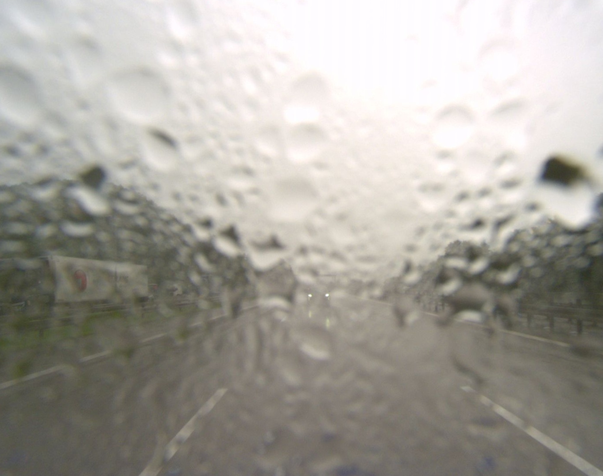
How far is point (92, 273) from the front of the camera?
2899cm

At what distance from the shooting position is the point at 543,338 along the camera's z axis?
10811 mm

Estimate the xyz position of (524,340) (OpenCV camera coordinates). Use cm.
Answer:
(615, 286, 1065)

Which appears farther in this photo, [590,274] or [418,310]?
[590,274]

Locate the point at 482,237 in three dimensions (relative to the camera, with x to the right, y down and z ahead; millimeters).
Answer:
(34327, 247, 75958)

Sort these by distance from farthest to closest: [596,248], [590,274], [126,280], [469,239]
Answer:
1. [469,239]
2. [590,274]
3. [596,248]
4. [126,280]

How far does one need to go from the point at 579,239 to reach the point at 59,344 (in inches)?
2031

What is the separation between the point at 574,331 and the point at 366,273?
12.8 m

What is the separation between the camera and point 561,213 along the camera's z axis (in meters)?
50.4

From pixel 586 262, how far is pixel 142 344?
48582mm

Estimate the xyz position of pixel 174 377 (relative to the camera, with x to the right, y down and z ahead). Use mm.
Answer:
(-2426, 2685, 7474)

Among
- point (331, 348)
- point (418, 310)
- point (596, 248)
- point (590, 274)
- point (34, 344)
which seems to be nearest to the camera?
point (331, 348)

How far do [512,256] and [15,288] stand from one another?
61.4 meters

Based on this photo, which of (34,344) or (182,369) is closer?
(182,369)

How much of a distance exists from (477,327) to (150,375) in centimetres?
1137

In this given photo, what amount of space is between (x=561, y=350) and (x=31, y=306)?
25.3 metres

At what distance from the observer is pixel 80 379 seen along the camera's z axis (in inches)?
302

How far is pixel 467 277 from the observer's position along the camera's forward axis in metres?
78.0

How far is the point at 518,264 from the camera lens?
189 feet

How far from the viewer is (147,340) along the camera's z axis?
507 inches

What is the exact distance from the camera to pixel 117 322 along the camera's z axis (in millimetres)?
18702

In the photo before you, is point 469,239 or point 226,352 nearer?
point 226,352

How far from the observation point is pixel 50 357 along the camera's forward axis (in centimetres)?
1020
